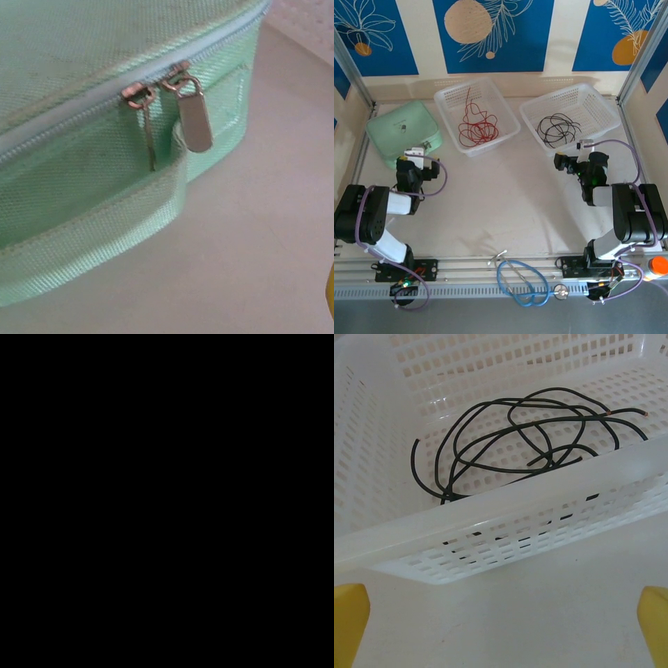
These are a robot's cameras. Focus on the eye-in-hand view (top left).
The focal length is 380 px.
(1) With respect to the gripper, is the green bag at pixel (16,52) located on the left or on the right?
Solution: Left.
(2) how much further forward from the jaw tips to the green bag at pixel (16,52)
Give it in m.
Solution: 0.068 metres.
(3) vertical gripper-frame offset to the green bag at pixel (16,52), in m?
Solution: 0.041 metres up.
